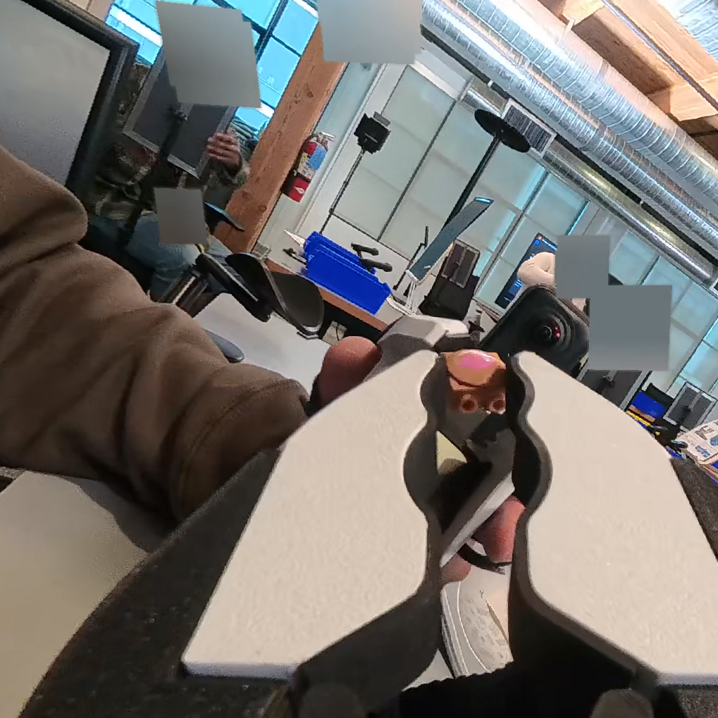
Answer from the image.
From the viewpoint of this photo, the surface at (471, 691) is 9 inches away.
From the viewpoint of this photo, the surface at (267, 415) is 12 inches away.
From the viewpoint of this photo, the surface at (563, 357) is 11 inches away.
